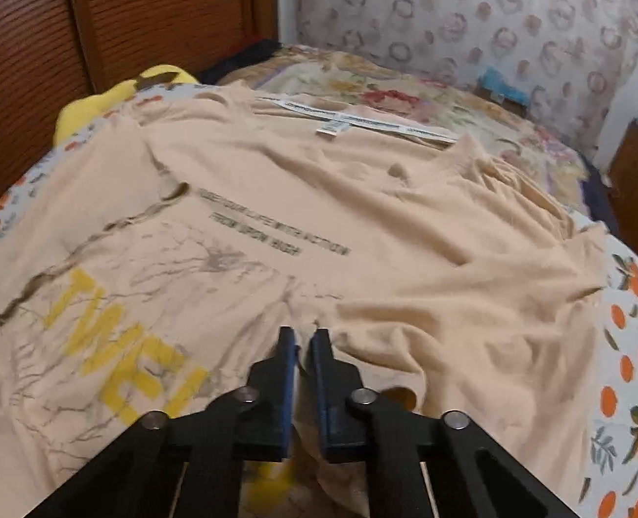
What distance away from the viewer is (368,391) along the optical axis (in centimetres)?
8.1

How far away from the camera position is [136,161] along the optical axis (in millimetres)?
206

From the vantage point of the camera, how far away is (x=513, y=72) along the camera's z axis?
1245 millimetres

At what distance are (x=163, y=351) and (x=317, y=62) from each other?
1.224m

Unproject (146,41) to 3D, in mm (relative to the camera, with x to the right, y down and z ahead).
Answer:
(-512, -664, 627)

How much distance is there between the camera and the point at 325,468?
9.3 centimetres

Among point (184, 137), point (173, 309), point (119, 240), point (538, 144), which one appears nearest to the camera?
point (173, 309)

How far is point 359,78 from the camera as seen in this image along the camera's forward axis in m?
1.017

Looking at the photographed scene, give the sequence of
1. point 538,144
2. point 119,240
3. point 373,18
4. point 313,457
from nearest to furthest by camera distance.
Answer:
1. point 313,457
2. point 119,240
3. point 538,144
4. point 373,18

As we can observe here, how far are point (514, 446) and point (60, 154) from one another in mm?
465

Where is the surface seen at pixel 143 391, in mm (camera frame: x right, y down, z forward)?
(-78, 60, 109)

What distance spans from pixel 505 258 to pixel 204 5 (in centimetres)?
116.1

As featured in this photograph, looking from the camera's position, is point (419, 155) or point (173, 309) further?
point (419, 155)

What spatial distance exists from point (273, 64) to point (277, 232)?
1082mm

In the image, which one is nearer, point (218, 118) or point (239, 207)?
point (239, 207)

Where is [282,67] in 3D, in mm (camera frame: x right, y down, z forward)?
(-123, -698, 940)

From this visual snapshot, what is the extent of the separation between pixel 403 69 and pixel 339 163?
6.205 ft

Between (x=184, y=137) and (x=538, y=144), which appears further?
(x=538, y=144)

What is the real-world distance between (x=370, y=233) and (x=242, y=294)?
0.077 m

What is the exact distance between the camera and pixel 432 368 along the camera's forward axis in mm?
113

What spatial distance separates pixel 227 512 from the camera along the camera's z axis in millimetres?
40

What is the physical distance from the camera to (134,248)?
157 mm

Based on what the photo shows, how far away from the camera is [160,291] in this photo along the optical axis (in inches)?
5.55
